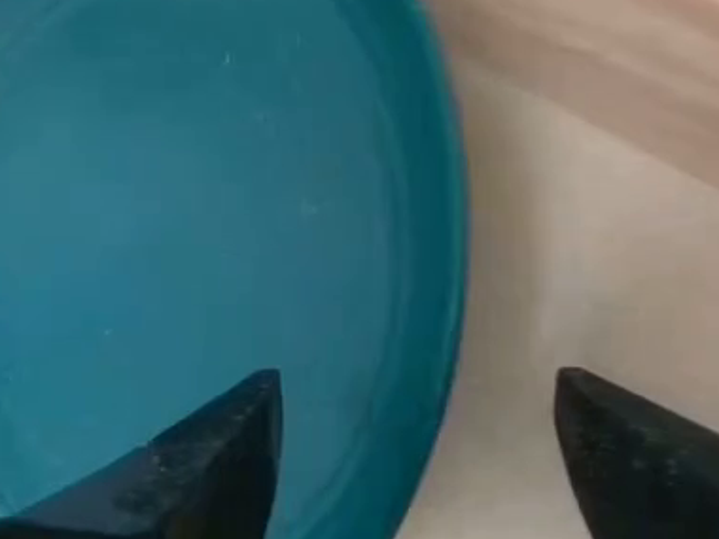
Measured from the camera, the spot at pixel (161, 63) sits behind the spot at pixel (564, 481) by 4 cm.
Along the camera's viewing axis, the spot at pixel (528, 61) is 12 cm out.
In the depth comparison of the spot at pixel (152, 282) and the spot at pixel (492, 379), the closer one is the spot at pixel (492, 379).
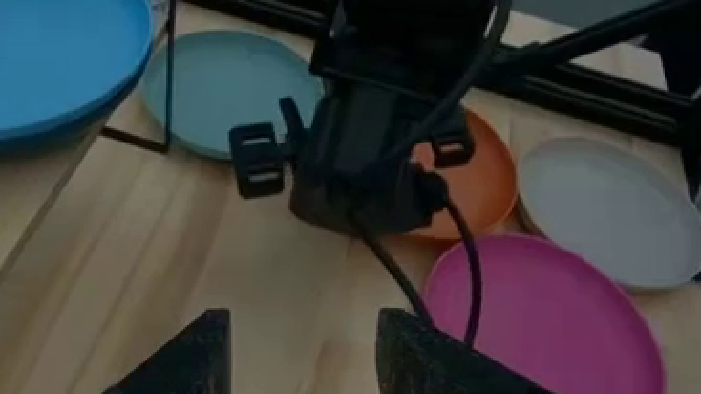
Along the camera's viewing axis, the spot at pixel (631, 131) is 77 cm out.
